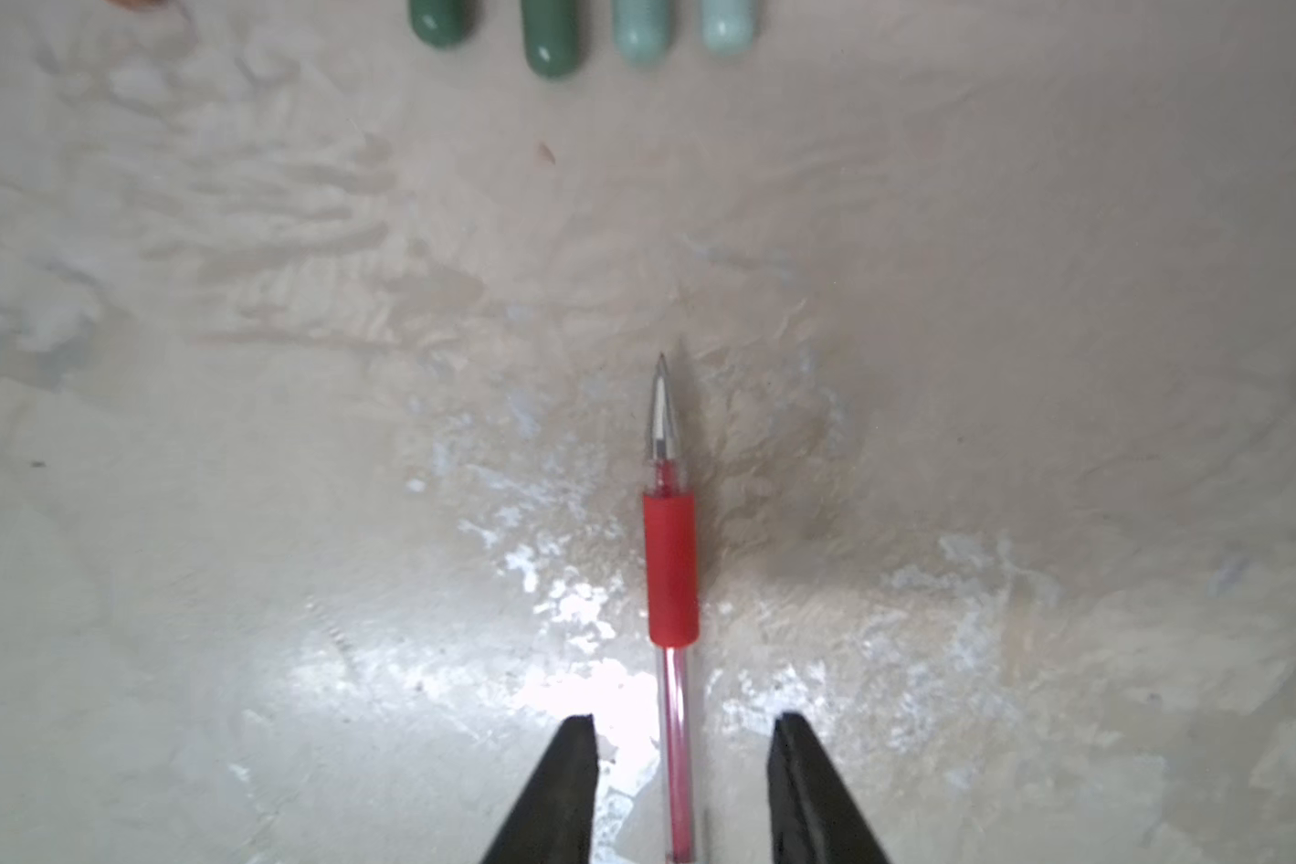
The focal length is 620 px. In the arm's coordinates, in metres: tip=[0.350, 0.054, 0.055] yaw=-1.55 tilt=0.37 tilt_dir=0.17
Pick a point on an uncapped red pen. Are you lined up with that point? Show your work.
Uncapped red pen: at (672, 569)
Going straight down, the gripper lands at: (687, 656)
Error right in the image ≈ -0.003 m
Error up in the image ≈ 0.018 m
Image right, in the arm's axes = (cos(yaw), sin(yaw)) = (cos(-1.55), sin(-1.55)) = (0.021, -1.000)
Image up, in the arm's axes = (-sin(yaw), cos(yaw)) = (1.000, 0.021)
Move = error right × image right + error up × image up = -0.003 × (0.021, -1.000) + 0.018 × (1.000, 0.021) = (0.018, 0.003) m
Goal = tip + move = (0.350, 0.054) + (0.018, 0.003) = (0.368, 0.057) m
Distance to move = √(0.018² + 0.003²) = 0.018 m
Lined up (within 0.02 m)? 0.018 < 0.02, so yes
